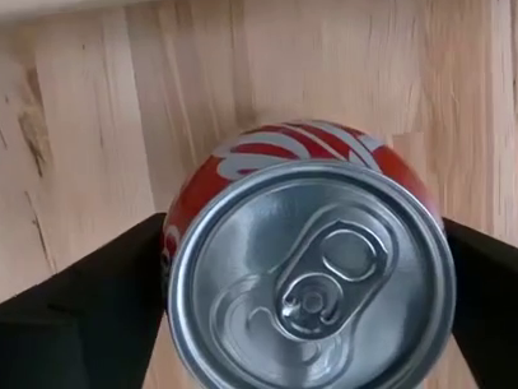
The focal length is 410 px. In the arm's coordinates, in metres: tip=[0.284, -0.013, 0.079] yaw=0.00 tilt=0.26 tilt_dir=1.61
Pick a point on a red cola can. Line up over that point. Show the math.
Red cola can: pixel (308, 264)
Going straight down, the gripper lands at: (308, 229)
Offset right in the image ≈ -0.003 m
Offset up in the image ≈ 0.002 m
Image right, in the arm's axes = (cos(yaw), sin(yaw)) = (cos(0.00), sin(0.00)) = (1.000, 0.000)
Image up, in the arm's axes = (-sin(yaw), cos(yaw)) = (0.000, 1.000)
Move = offset right × image right + offset up × image up = -0.003 × (1.000, 0.000) + 0.002 × (0.000, 1.000) = (-0.003, 0.002) m
Target = tip + move = (0.284, -0.013) + (-0.003, 0.002) = (0.281, -0.011) m
Length of the move = √((-0.003)² + 0.002²) = 0.004 m
Lined up before the move (within 0.02 m)? 0.004 < 0.02, so yes
